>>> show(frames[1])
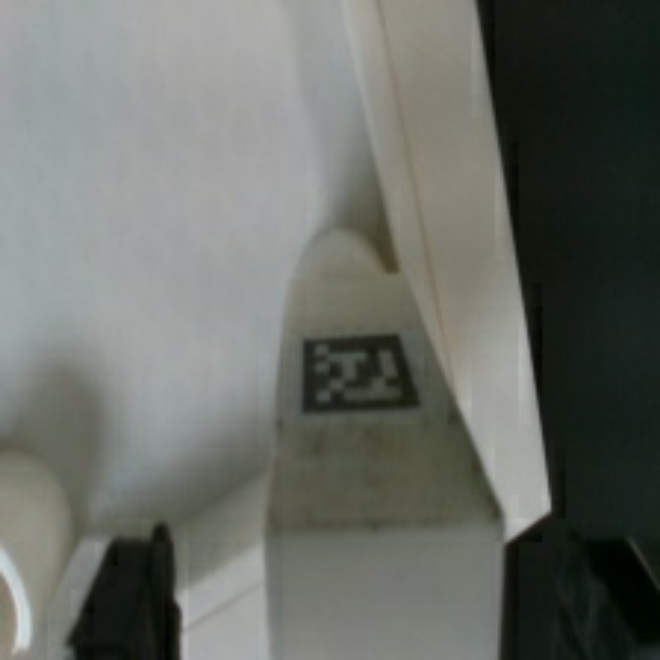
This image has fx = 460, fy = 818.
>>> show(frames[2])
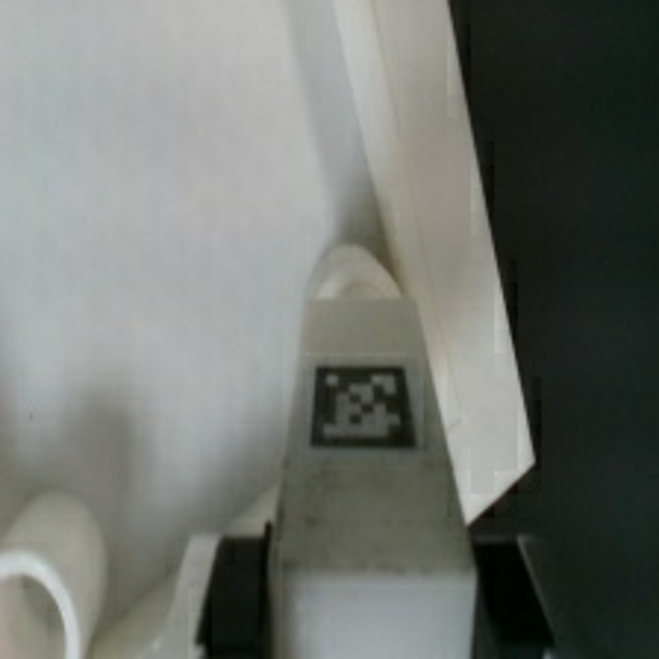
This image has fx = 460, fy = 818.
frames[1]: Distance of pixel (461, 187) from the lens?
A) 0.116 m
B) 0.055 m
A

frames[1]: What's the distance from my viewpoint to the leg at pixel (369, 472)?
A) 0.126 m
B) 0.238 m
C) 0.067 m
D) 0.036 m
C

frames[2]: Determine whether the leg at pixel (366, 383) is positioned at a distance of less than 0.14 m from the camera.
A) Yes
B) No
A

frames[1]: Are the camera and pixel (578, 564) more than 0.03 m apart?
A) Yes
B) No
A

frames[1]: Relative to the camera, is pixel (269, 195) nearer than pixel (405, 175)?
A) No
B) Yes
A

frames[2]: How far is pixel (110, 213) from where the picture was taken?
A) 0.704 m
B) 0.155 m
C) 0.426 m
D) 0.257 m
B

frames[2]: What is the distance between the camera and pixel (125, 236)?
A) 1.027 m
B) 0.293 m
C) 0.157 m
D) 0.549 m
C

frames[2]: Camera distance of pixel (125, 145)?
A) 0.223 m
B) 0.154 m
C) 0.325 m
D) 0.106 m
B

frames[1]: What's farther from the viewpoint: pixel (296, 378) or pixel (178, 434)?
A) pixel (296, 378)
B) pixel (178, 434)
B

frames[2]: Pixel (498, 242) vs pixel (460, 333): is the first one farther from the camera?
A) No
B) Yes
B

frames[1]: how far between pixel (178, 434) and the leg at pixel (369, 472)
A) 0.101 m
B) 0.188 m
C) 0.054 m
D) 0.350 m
A

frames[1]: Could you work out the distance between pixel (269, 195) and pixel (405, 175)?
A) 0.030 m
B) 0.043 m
B

